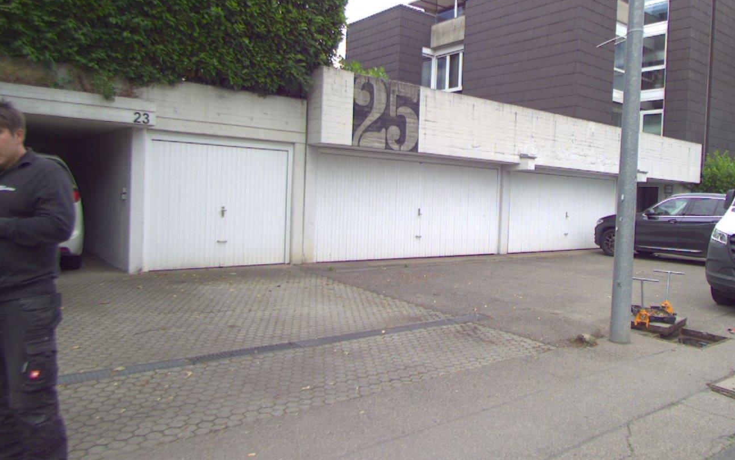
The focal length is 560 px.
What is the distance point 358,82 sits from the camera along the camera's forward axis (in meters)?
10.4

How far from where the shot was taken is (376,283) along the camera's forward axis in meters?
8.66

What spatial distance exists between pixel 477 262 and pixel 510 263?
2.32ft

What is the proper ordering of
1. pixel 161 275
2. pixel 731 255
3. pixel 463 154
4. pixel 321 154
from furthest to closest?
1. pixel 463 154
2. pixel 321 154
3. pixel 161 275
4. pixel 731 255

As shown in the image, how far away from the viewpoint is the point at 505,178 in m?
13.6

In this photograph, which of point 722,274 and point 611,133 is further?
point 611,133

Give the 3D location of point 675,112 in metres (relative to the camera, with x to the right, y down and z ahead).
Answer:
(11.05, -4.04, 19.31)

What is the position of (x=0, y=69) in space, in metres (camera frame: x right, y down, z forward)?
(-4.70, -2.00, 7.56)

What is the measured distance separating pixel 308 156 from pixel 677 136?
524 inches

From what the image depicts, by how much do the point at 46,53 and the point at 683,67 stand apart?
761 inches

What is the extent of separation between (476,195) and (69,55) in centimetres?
856

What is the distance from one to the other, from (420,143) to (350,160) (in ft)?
4.77

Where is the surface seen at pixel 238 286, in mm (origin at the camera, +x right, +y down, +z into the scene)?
(-1775, 745, 8018)

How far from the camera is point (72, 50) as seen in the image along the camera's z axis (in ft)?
27.1

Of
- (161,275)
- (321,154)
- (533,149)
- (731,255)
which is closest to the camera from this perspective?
(731,255)

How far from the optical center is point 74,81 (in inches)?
321

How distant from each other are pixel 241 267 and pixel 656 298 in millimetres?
6474

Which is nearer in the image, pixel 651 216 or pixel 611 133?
pixel 651 216

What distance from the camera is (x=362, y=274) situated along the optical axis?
370 inches

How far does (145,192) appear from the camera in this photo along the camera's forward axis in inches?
352

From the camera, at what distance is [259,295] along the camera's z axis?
740 centimetres

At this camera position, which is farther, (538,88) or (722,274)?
(538,88)

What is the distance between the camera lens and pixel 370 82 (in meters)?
10.6
